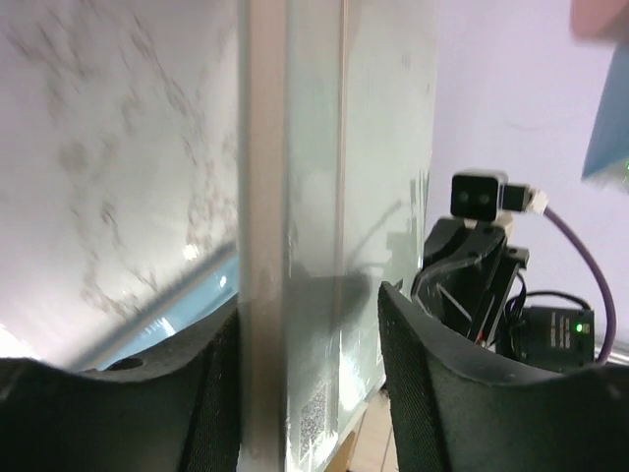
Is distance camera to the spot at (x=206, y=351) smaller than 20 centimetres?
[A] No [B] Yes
B

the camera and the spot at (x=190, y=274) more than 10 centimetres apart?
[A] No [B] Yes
B

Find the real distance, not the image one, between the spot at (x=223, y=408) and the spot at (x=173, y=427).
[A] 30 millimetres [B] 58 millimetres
A

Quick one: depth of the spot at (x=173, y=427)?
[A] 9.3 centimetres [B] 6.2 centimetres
B

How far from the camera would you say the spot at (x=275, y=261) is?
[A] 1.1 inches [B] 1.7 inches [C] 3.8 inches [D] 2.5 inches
C

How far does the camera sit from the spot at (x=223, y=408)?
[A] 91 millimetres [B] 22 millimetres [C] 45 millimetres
A

